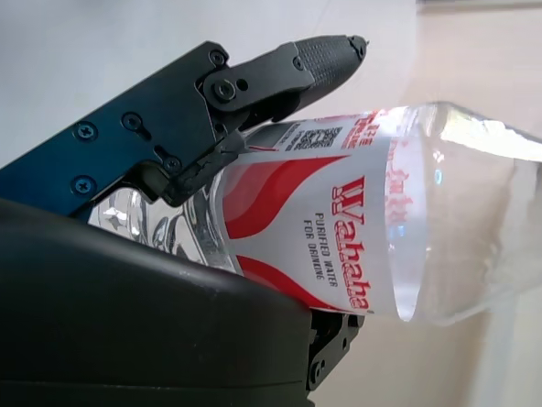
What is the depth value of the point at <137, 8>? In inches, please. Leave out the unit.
10
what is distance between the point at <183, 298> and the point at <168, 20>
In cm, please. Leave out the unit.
27
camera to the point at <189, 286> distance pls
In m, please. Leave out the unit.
0.06
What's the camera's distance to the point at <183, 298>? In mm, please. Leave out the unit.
62
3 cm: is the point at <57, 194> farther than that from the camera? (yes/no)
Yes.
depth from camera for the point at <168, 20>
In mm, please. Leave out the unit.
272
